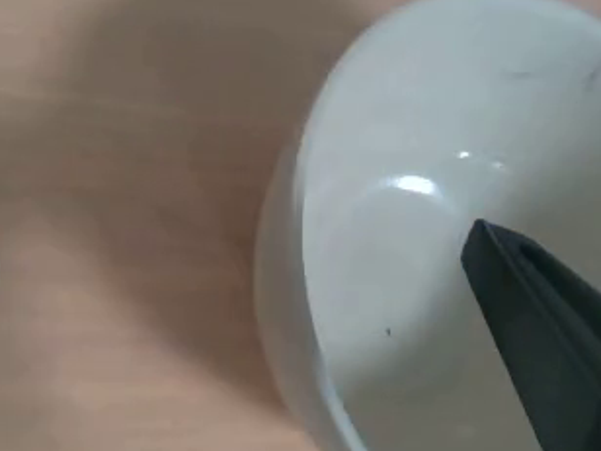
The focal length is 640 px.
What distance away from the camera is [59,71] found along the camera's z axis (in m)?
0.176

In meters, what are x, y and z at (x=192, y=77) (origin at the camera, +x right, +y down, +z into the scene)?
(-0.034, -0.045, 0.195)

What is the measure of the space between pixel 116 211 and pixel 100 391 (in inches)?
1.93

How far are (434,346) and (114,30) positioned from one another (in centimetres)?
13.4

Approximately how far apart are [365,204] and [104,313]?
0.085 meters

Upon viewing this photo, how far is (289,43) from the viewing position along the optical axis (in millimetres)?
217

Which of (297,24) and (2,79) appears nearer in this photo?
(2,79)

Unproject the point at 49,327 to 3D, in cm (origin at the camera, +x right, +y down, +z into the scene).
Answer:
(-6.3, 2.6, 15.2)

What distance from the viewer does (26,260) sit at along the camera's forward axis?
0.508 feet

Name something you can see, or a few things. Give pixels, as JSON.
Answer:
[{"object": "deep bowl", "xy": [480, 129]}]

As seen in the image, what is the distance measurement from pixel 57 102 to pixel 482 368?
5.74 inches

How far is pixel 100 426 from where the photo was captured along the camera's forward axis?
5.93 inches

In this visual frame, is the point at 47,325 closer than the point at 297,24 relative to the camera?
Yes

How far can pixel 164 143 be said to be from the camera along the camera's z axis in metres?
0.184

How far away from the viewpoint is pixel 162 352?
165mm

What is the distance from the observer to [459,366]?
0.197 m

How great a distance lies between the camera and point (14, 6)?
0.175 metres

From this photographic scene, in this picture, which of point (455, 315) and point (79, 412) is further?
point (455, 315)
